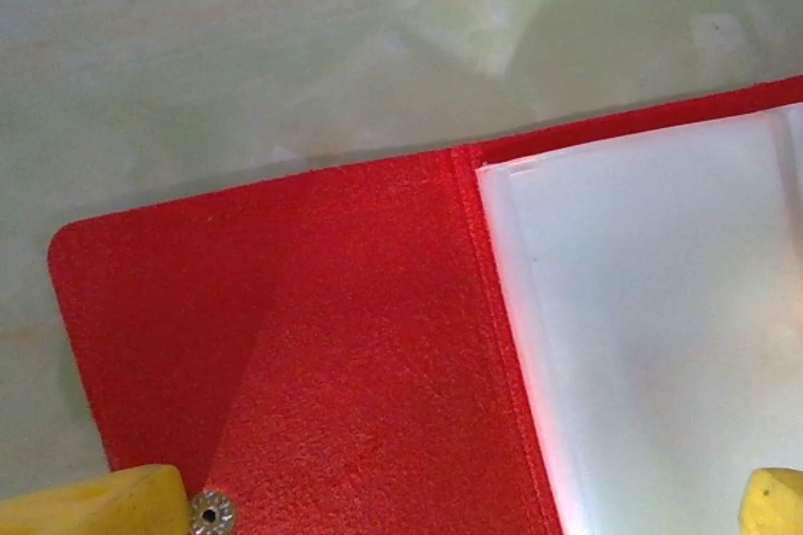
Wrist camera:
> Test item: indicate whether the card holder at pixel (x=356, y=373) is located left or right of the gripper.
For the card holder at pixel (x=356, y=373), it's left.
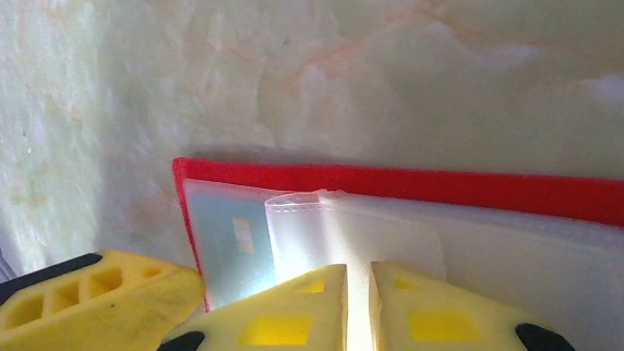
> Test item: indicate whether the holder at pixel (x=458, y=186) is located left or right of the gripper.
For the holder at pixel (x=458, y=186), it's right.
